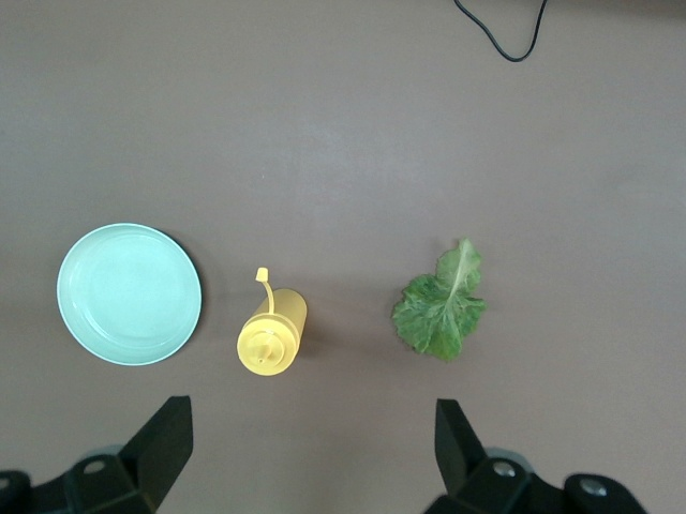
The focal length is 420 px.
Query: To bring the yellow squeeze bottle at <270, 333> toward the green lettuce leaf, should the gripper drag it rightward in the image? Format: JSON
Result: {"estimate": "yes"}
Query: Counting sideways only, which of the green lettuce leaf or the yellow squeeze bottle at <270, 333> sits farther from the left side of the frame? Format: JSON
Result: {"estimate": "the green lettuce leaf"}
